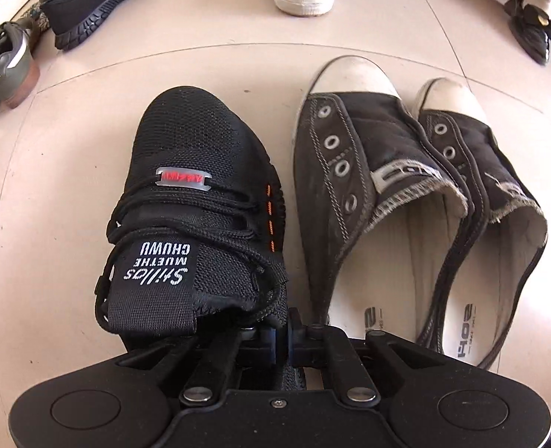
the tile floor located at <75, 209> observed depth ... 21.6 cm
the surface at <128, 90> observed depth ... 24.8 cm
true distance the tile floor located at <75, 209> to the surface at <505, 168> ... 37.1 cm
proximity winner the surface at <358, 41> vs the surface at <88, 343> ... the surface at <88, 343>
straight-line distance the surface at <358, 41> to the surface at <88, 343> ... 40.8 cm
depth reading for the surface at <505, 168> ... 15.5 cm
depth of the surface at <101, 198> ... 21.7 cm
